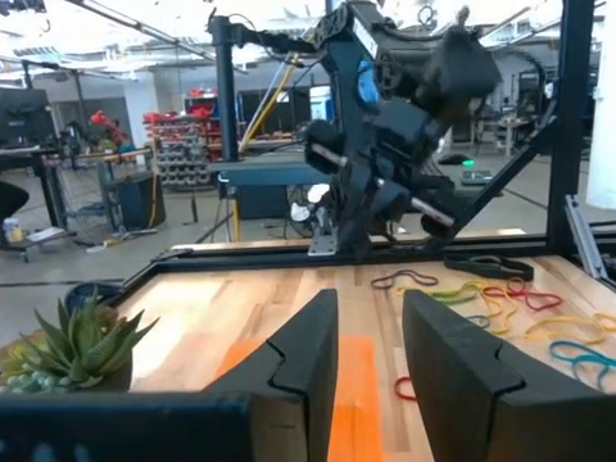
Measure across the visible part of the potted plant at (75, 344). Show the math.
True span ≈ 10.9 cm
Edges: (2, 347), (136, 343)
Apparent span = √((136 - 2)² + (347 - 343)²) = 134 px
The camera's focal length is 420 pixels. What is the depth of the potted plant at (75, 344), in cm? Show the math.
Distance = focal length · true span / apparent span = 420 · 10.9 / 134 = 34.2 cm
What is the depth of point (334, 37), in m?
0.645
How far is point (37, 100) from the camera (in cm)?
340.4
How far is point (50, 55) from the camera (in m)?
4.065
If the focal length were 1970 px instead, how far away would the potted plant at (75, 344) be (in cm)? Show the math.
Distance = focal length · true span / apparent span = 1970 · 10.9 / 134 = 160.2 cm
